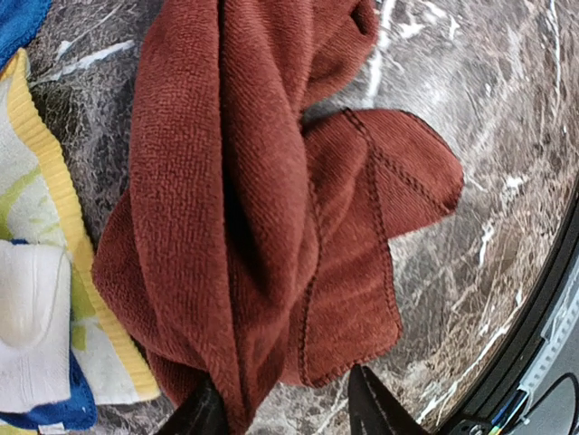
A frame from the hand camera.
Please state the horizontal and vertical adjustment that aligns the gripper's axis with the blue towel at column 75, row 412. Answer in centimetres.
left 13.5 / down 8.4
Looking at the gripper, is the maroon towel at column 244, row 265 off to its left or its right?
left
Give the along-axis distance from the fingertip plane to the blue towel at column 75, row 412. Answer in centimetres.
1.5
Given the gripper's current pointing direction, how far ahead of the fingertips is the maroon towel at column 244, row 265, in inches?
0.5
